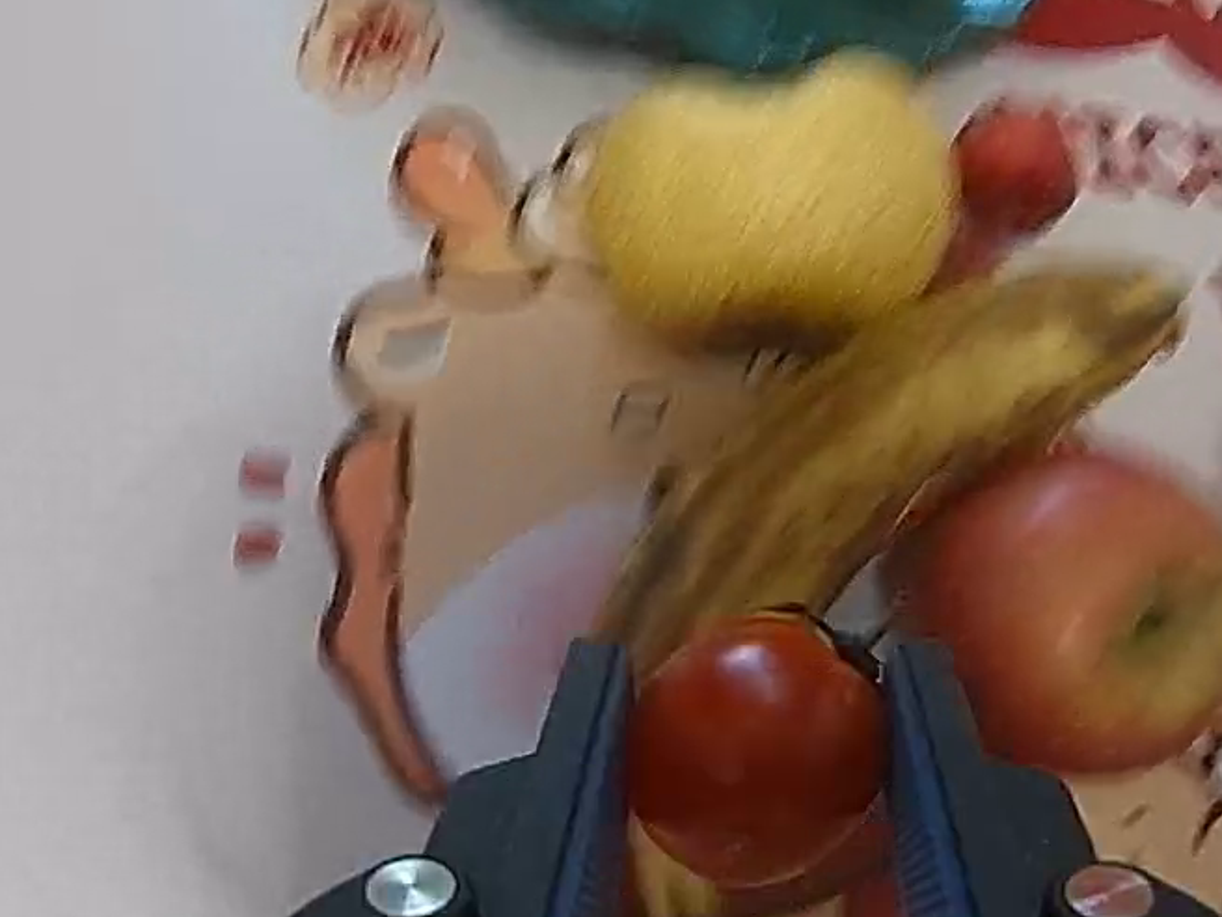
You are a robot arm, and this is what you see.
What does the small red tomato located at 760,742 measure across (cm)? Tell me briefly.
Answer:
The real-world width of the small red tomato located at 760,742 is close to 3 centimetres.
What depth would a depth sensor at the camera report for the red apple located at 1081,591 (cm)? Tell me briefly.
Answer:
The camera sees the red apple located at 1081,591 at a depth of 19 centimetres.
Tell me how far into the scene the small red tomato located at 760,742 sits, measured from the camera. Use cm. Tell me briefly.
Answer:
The distance between the lens and the small red tomato located at 760,742 is 11 centimetres.
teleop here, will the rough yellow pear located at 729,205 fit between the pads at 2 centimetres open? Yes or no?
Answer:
no
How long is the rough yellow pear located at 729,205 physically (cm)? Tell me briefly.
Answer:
In real life, the rough yellow pear located at 729,205 is about 7 centimetres long.
